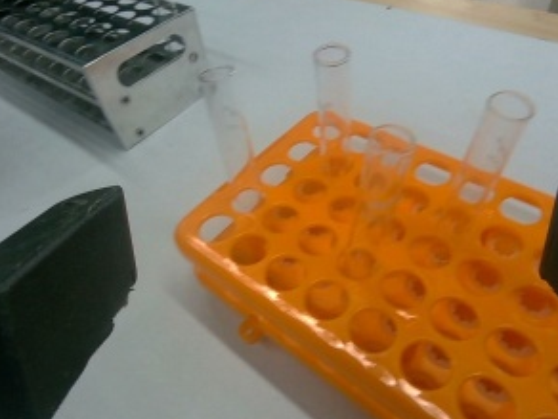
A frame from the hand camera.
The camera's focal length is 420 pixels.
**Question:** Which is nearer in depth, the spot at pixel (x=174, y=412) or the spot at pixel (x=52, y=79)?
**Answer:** spot at pixel (x=174, y=412)

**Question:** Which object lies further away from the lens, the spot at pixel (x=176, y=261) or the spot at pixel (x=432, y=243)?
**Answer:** spot at pixel (x=176, y=261)

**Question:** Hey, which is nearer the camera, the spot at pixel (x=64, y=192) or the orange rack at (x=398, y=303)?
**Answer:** orange rack at (x=398, y=303)

